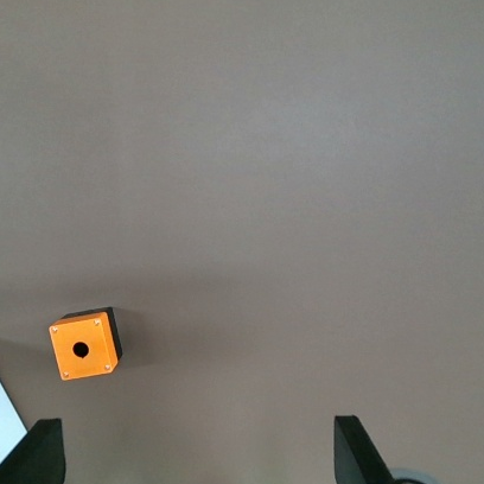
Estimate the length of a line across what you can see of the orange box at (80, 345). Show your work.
Physical size: about 8.4 cm
Edge pixels: (55, 351), (117, 337)
Apparent size = sqrt((117 - 55)^2 + (351 - 337)^2) = 64 px
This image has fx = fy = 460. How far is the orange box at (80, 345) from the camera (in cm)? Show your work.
Depth = focal length * physical size / apparent size = 460 * 8.4 / 64 = 60.4 cm
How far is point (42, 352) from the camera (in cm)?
68.4
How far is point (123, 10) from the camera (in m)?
0.611
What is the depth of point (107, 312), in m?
0.659
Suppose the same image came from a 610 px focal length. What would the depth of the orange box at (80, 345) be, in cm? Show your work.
Depth = focal length * physical size / apparent size = 610 * 8.4 / 64 = 80.1 cm
